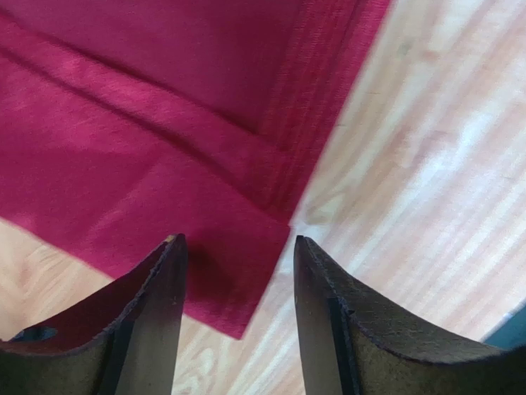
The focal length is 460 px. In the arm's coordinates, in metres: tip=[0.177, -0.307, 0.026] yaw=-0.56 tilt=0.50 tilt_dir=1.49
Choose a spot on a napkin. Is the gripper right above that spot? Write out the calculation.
Napkin: at (102, 122)
Where the gripper would land: (250, 229)
Gap right in the image ≈ -0.053 m
Gap up in the image ≈ 0.034 m
Image right, in the arm's axes = (cos(yaw), sin(yaw)) = (cos(-0.56), sin(-0.56)) = (0.847, -0.531)
Image up, in the arm's axes = (-sin(yaw), cos(yaw)) = (0.531, 0.847)
Move = gap right · image right + gap up · image up = -0.053 · (0.847, -0.531) + 0.034 · (0.531, 0.847) = (-0.027, 0.057) m
Goal = tip + move = (0.177, -0.307) + (-0.027, 0.057) = (0.150, -0.250) m
Distance to move = √((-0.027)² + 0.057²) = 0.063 m
Lined up (within 0.02 m)? 0.063 ≥ 0.02, so no
